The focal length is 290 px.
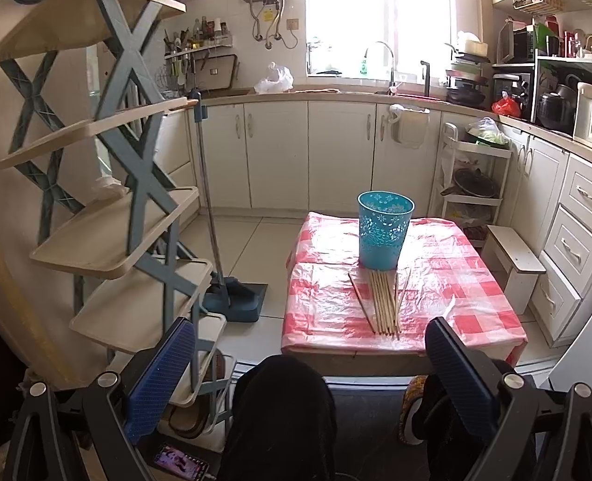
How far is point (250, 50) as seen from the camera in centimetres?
167.2

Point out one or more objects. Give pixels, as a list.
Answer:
- counter [550, 140]

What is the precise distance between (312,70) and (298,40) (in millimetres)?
248

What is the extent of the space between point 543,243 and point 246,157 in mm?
1607

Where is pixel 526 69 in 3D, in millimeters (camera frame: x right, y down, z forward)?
(1245, -946, 967)

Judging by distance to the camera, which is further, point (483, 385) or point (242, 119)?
point (242, 119)

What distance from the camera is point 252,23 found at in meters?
1.55

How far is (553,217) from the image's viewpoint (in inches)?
31.91

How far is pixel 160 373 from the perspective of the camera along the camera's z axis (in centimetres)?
8.0

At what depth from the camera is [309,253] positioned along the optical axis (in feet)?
1.75

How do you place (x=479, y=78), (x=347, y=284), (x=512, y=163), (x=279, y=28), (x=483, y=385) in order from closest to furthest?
1. (x=483, y=385)
2. (x=347, y=284)
3. (x=512, y=163)
4. (x=479, y=78)
5. (x=279, y=28)

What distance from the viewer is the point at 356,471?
1.549 ft

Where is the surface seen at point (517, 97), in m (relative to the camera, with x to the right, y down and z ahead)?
(1.195, -0.783, 1.067)

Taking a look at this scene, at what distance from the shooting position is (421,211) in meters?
1.59

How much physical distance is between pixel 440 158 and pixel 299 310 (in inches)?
53.95

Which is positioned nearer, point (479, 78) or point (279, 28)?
point (479, 78)

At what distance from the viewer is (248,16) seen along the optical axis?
1523 millimetres

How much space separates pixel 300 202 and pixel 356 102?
64.7cm
